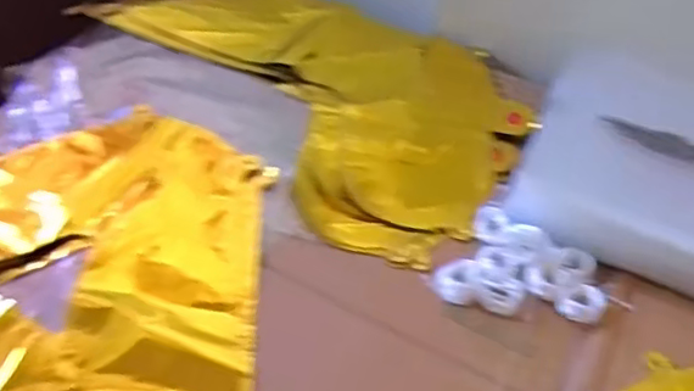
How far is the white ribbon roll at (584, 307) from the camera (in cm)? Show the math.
Opposite edges: (554, 304), (608, 304)
Real size ≈ 3.5 cm
Size in the image = 608 - 554 = 54 px
Focal length ≈ 740 px
Distance = focal length * real size / size in the image = 740 * 3.5 / 54 = 48.0 cm
